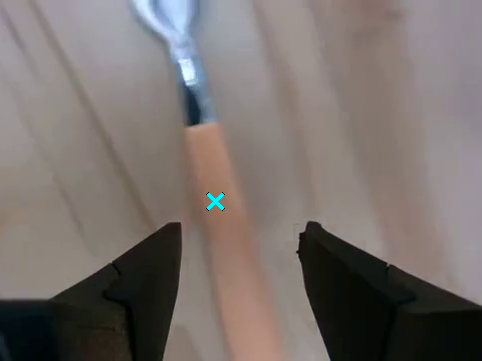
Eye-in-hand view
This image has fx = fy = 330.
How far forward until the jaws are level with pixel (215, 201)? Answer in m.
0.013m.
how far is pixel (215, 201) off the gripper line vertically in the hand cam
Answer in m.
Up 0.008m.
